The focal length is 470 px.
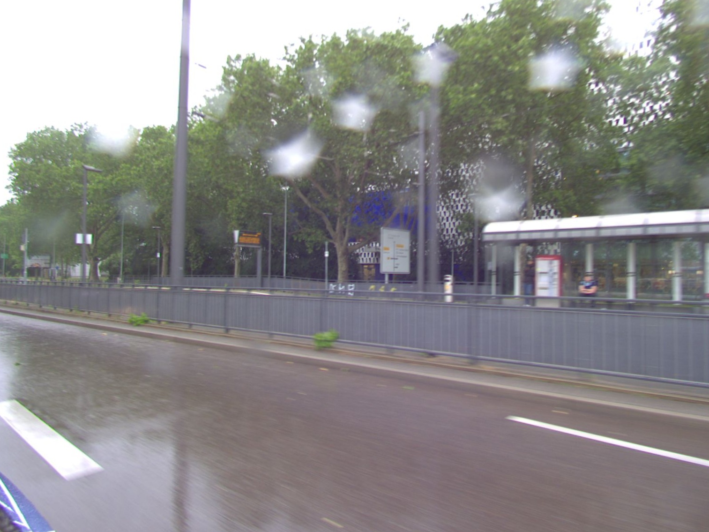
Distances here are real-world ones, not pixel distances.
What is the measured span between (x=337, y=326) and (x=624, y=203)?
24.0m

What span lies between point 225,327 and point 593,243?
1368 centimetres

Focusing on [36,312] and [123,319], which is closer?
[123,319]

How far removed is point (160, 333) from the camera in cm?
1059

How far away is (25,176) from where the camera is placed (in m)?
61.6

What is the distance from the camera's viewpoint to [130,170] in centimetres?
5146

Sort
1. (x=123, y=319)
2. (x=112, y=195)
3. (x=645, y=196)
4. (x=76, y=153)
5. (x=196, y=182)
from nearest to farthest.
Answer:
(x=123, y=319) → (x=645, y=196) → (x=196, y=182) → (x=112, y=195) → (x=76, y=153)

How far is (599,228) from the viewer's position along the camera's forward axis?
15087mm

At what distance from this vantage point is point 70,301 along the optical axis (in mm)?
15517

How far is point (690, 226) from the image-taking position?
13.5 metres

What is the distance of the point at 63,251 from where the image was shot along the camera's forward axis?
80.4 meters

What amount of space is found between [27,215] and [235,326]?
3378 inches

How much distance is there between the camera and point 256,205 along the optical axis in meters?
38.4

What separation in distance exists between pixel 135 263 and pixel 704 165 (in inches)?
3191

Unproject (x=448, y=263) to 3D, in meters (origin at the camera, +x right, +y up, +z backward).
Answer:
(9.35, 0.27, -46.08)

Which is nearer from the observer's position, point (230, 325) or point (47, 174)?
point (230, 325)

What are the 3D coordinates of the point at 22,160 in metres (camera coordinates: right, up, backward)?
(-45.18, 14.07, -66.00)

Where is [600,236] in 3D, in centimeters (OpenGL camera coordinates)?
(899, 103, -1664)

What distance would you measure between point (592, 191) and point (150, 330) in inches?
1126

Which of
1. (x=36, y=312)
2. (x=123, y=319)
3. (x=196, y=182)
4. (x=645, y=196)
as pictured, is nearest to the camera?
(x=123, y=319)

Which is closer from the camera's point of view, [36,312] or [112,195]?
[36,312]

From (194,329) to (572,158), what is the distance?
32.0 metres

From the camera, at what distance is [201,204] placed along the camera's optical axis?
163 feet
